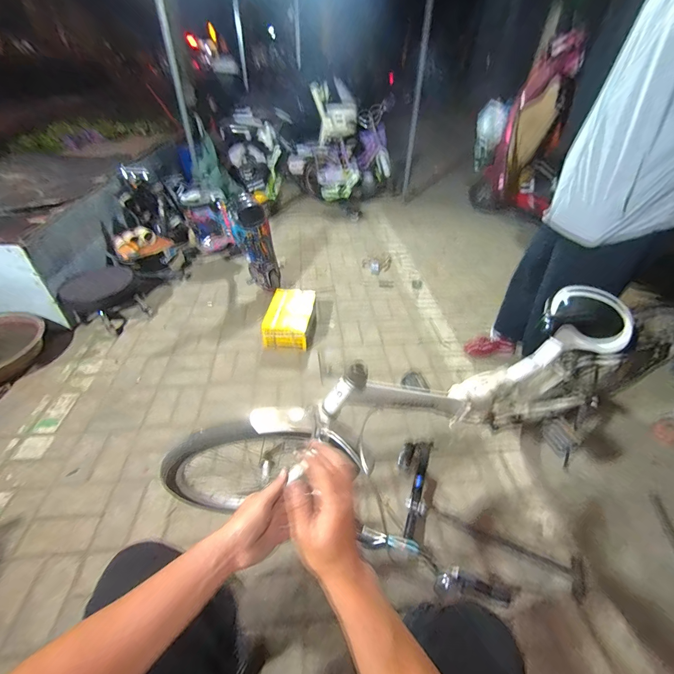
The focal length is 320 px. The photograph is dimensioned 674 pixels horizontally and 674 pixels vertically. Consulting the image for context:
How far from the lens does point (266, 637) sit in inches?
29.35

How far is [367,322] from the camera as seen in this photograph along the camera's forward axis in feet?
5.27

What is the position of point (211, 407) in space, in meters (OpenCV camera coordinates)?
(-0.482, 0.272, 1.220)

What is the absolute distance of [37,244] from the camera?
51.46 inches

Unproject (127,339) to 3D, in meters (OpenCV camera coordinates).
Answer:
(-0.983, 0.010, 1.485)

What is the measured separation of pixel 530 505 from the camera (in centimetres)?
97.5

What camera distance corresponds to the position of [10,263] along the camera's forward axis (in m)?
1.29

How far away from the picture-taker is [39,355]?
1.39 m

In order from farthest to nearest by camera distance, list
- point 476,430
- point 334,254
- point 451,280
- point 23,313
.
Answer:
point 334,254 > point 451,280 > point 23,313 > point 476,430

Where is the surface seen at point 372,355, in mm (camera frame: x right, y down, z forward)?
(162, 86, 1457)

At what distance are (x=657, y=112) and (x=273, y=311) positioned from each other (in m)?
1.34

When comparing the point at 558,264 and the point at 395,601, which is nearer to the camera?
the point at 395,601

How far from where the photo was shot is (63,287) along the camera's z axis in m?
1.47

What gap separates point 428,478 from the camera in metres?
1.04

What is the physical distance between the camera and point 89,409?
1187 millimetres

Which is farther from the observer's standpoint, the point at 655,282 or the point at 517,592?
the point at 655,282

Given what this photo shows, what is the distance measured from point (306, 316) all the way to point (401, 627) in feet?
3.98

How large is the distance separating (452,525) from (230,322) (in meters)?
1.27

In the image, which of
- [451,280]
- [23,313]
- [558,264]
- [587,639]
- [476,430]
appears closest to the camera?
[587,639]

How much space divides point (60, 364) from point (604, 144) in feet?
6.73

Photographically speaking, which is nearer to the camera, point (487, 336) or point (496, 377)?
point (496, 377)

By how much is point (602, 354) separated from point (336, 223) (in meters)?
2.12

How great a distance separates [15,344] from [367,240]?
2.06 metres
